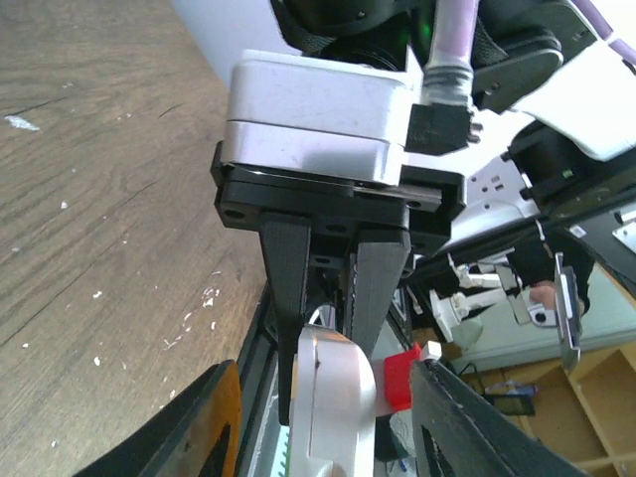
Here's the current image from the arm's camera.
<question>Is it the spot at 381,274 or the spot at 102,295 that's farther from the camera?
A) the spot at 102,295
B) the spot at 381,274</question>
<answer>A) the spot at 102,295</answer>
<question>Is it the spot at 231,140 or the spot at 592,224 that's farther from the camera?
A) the spot at 592,224
B) the spot at 231,140</question>
<answer>A) the spot at 592,224</answer>
<question>Is it the spot at 163,376 or the spot at 613,434 that's farther from the camera?
A) the spot at 163,376
B) the spot at 613,434</question>
<answer>B) the spot at 613,434</answer>
<question>Work out how far the spot at 412,288 is from the camera's viewpoint.
A) 150.0 cm
B) 497.8 cm
C) 333.7 cm
D) 223.7 cm</question>
<answer>A) 150.0 cm</answer>
<question>The spot at 381,274 from the spot at 163,376, distance?
A) 12.3 cm
B) 26.5 cm
C) 5.7 cm
D) 2.6 cm</question>
<answer>B) 26.5 cm</answer>
<question>How far off is the spot at 613,434 from the spot at 592,224?
A) 187.0 cm
B) 303.2 cm
C) 71.2 cm
D) 115.4 cm</question>
<answer>B) 303.2 cm</answer>
<question>What distance separates the spot at 102,295 from the spot at 231,140?
A) 27.9 cm
B) 13.2 cm</question>
<answer>A) 27.9 cm</answer>
